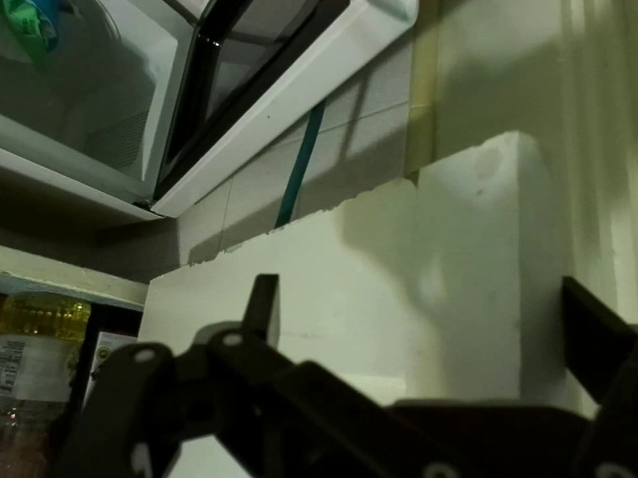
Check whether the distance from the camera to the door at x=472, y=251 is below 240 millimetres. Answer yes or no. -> Yes
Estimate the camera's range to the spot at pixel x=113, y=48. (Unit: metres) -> 0.584 metres.
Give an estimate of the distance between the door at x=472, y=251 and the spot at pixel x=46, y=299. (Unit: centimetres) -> Around 43.1 centimetres.
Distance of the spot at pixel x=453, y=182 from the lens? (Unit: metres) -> The spot at pixel x=453, y=182 sits about 0.167 metres away.
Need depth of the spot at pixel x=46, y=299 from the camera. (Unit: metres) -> The spot at pixel x=46, y=299 sits about 0.456 metres away.
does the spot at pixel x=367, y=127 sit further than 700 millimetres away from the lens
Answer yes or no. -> No
